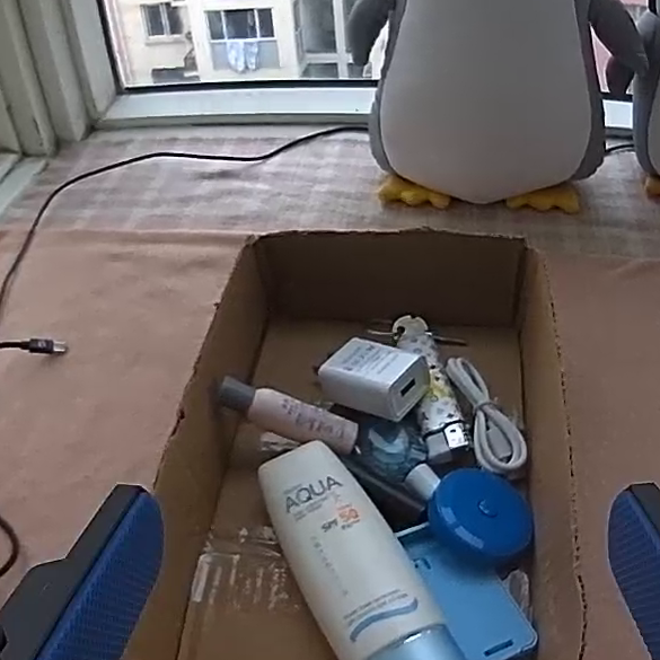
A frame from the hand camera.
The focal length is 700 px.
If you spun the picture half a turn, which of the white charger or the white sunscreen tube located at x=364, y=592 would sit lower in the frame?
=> the white charger
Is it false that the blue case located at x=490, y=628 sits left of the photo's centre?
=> yes
